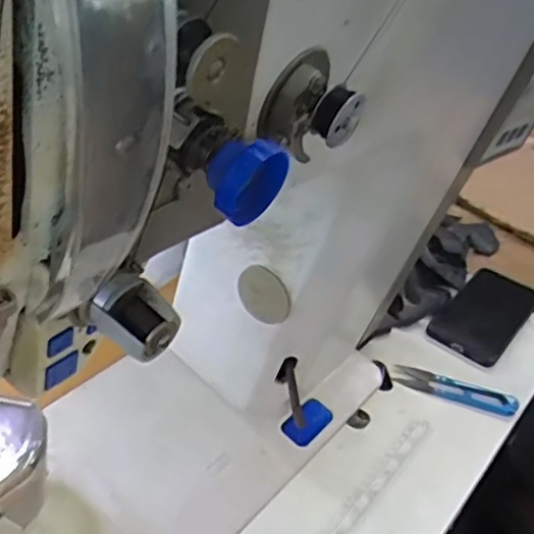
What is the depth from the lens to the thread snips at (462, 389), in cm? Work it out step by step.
Edge pixels: (393, 372), (518, 409)
Real size across the view ~ 13.1 cm
Size in the image = sqrt((518 - 393)**2 + (409 - 372)**2) = 130 px
Focal length ~ 630 px
Depth = focal length * real size / size in the image = 630 * 13.1 / 130 = 63.5 cm
